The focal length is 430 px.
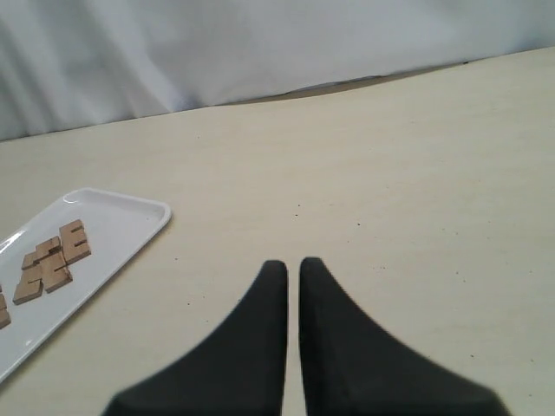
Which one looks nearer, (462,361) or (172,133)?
(462,361)

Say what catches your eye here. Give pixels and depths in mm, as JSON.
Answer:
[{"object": "tray", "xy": [113, 225], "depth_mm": 511}]

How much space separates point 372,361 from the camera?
0.216ft

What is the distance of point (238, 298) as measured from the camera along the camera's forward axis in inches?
14.57

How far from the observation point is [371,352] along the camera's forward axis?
70mm

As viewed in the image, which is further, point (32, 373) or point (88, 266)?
point (88, 266)

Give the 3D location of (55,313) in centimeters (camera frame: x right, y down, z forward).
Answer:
(-20.9, 11.6, 40.8)

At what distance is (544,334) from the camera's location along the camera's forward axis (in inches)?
11.26

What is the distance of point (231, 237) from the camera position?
0.440 meters

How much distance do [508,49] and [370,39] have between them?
20.7 cm

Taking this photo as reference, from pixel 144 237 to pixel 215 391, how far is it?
0.435m

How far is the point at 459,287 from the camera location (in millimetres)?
331

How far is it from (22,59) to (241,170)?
0.458 metres

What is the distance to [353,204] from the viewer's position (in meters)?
0.442

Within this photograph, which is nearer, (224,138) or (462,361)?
(462,361)

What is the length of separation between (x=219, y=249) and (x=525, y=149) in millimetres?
335

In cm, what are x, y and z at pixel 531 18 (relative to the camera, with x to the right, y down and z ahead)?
(36.5, -24.6, 61.7)

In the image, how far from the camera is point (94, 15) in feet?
2.177
